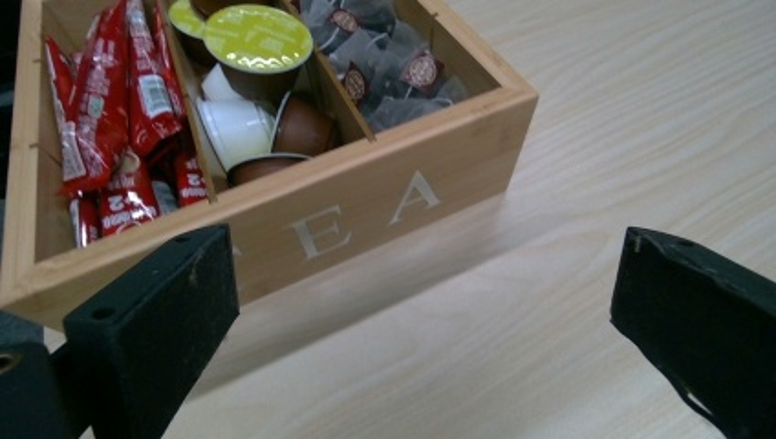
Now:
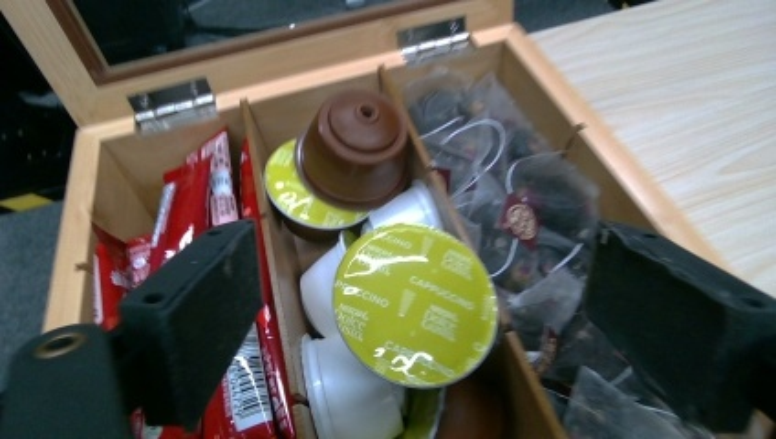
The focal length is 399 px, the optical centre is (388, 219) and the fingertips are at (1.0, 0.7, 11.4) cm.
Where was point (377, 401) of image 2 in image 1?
[247, 121]
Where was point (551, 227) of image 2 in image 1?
[369, 28]
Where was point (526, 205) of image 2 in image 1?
[348, 14]
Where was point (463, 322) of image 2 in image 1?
[288, 47]
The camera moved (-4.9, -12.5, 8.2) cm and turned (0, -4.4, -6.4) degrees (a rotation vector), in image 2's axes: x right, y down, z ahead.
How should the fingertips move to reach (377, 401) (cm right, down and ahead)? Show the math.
Match in image 1: (247, 121)
Lens distortion: small
With the camera's turn undone = (247, 121) rotated by (0, 4.4, 6.4) degrees = (292, 110)
Disparity in y = 110 − 401 = -291 px
Pixels from centre = 110 − 219 = -109 px
Depth = (focal length × move down − pixels from centre × move ahead) / disparity = (399 × (-12.5) − (-109) × 8.2) / (-291) = (-4987.5 − (-893.8)) / (-291) = -4093.7 / (-291) = 14.1 cm
Right of the camera = (x − centre x) × depth / focal length = (377 − 388) × 14.1 / 399 = -0.4 cm
Down from the camera = (y − centre y) × depth / focal length = (401 − 219) × 14.1 / 399 = 6.4 cm
Offset = (right, down, depth) − fingertips = (-0.4, 6.4, 14.1) − (1.0, 0.7, 11.4) = (-1.4, 5.7, 2.7) cm
Is that point where the fingertips would close? no
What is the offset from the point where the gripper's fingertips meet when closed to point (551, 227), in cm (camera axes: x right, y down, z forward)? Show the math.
Match in image 1: (369, 28)
Lens distortion: small
With the camera's turn undone = (369, 28) rotated by (0, 4.4, 6.4) degrees = (421, 29)
Disparity in y = 29 − 227 = -198 px
Pixels from centre = 29 − 219 = -190 px
Depth = (focal length × move down − pixels from centre × move ahead) / disparity = (399 × (-12.5) − (-190) × 8.2) / (-198) = (-4987.5 − (-1558)) / (-198) = -3429.5 / (-198) = 17.3 cm
Right of the camera = (x − centre x) × depth / focal length = (551 − 388) × 17.3 / 399 = 7.1 cm
Down from the camera = (y − centre y) × depth / focal length = (227 − 219) × 17.3 / 399 = 0.3 cm
Offset = (right, down, depth) − fingertips = (7.1, 0.3, 17.3) − (1.0, 0.7, 11.4) = (6.1, -0.4, 5.9) cm
Is that point where the fingertips would close? no
